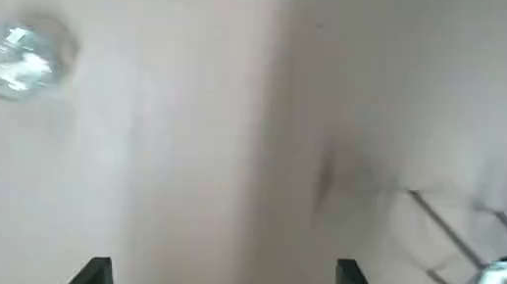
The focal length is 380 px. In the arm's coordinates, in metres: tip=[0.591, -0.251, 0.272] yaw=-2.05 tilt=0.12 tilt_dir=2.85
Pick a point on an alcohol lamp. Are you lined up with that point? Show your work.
Alcohol lamp: at (15, 62)
Spot straight below the gripper: (237, 125)
Error right in the picture ≈ -0.236 m
Error up in the picture ≈ 0.072 m
Picture right, in the arm's axes = (cos(yaw), sin(yaw)) = (cos(-2.05), sin(-2.05)) = (-0.461, -0.887)
Picture up, in the arm's axes = (-sin(yaw), cos(yaw)) = (0.887, -0.461)
Move = error right × picture right + error up × picture up = -0.236 × (-0.461, -0.887) + 0.072 × (0.887, -0.461) = (0.173, 0.176) m
Goal = tip + move = (0.591, -0.251) + (0.173, 0.176) = (0.764, -0.075) m
Length of the move = √(0.173² + 0.176²) = 0.247 m
Lined up (within 0.02 m)? 0.247 ≥ 0.02, so no
